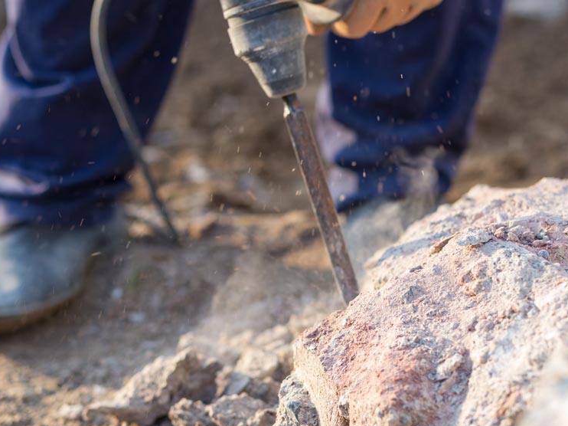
How far does the camera sit from the rock fragment near 160,388?
A. 1.22 m
B. 0.74 m
A

Give me the range from the camera to the work boot near 20,276.
A. 1.49 m
B. 3.15 m
A

From where this photo was taken, how far away is the point at 491,248?
A. 1.50 m
B. 1.05 m
B

Give me the depth of the drill bit.
A. 1.21 m
B. 2.34 m
A

The point at 431,146: more than 3.7 m from the lens or not?
A. Yes
B. No
B

Could you estimate how far the point at 73,21 is from the camera?
A. 3.35 m
B. 1.53 m
B

Quick one: depth of the point at 85,136?
A. 4.54 m
B. 1.58 m
C. 2.68 m
B

